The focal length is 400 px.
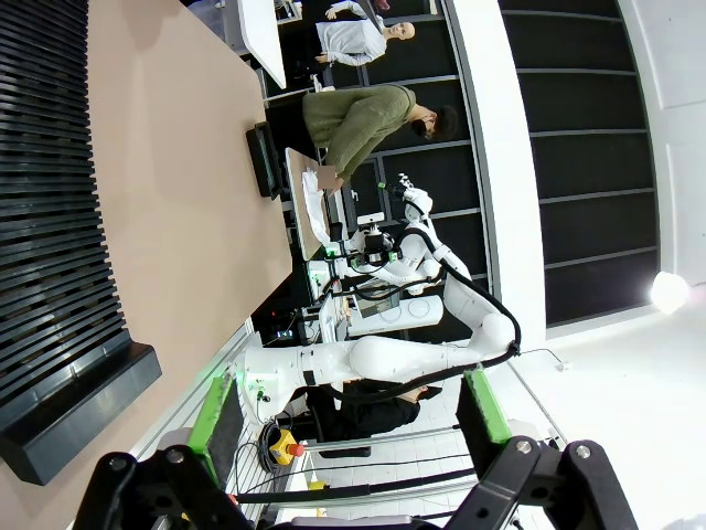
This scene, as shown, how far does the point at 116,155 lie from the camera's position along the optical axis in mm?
365

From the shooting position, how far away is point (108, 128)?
35.1 centimetres

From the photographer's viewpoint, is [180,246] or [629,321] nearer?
[180,246]

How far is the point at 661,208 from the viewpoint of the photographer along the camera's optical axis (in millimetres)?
4582

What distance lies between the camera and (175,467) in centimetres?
8.5

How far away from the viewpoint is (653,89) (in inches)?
159.84

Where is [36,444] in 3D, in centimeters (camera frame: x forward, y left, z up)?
(16.8, 18.9, -10.4)

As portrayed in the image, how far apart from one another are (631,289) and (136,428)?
648.4cm

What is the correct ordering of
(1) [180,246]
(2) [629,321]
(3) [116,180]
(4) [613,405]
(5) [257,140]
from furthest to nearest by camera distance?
1. (2) [629,321]
2. (4) [613,405]
3. (5) [257,140]
4. (1) [180,246]
5. (3) [116,180]

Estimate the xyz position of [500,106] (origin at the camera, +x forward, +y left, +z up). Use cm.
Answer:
(438.2, -180.5, 201.0)

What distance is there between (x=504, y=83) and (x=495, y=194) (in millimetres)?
1418

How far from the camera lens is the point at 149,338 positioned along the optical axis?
0.393 meters

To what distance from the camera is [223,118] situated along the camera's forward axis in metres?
0.724

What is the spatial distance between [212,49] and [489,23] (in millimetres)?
4779

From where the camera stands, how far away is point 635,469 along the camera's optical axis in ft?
8.153

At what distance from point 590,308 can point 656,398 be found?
212.1 cm

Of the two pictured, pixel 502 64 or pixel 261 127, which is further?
pixel 502 64
